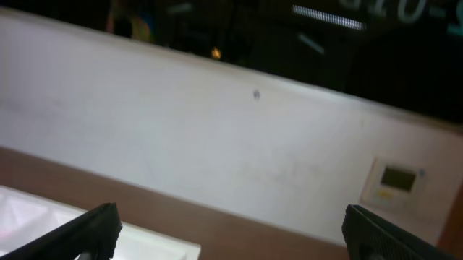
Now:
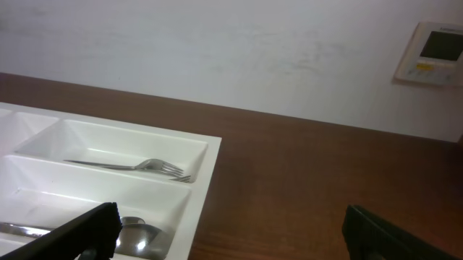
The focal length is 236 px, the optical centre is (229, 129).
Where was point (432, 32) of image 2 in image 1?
[387, 167]
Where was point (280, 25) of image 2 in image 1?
[263, 142]
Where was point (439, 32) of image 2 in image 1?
[391, 169]
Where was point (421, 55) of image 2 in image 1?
[381, 183]
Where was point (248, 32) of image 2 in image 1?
[236, 144]
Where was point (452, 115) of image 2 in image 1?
hidden
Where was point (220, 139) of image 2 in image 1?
[199, 248]
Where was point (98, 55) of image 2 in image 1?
[99, 142]
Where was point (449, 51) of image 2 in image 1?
[402, 184]
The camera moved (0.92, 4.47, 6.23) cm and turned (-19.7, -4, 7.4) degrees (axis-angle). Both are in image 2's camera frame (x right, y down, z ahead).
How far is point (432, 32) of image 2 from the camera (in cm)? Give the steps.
In image 1: (387, 167)
Lens distortion: small
Corrected for the turn = (387, 167) rotated by (19.7, 4, -7.4) degrees = (414, 62)
Disparity in y = 62 - 32 = 30 px
Pixels from centre = 62 - 129 = -67 px
Depth = (focal length * move down - pixels from centre * move ahead) / disparity = (236 * 4.47 - (-67) * 6.23) / 30 = (1054.92 - (-417.41)) / 30 = 1472.33 / 30 = 49.1 cm
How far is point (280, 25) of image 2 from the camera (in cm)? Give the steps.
In image 1: (263, 142)
Lens distortion: small
Corrected for the turn = (263, 142) rotated by (19.7, 4, -7.4) degrees = (278, 53)
Disparity in y = 53 - 25 = 28 px
Pixels from centre = 53 - 129 = -76 px
Depth = (focal length * move down - pixels from centre * move ahead) / disparity = (236 * 4.47 - (-76) * 6.23) / 28 = (1054.92 - (-473.48)) / 28 = 1528.4 / 28 = 54.6 cm
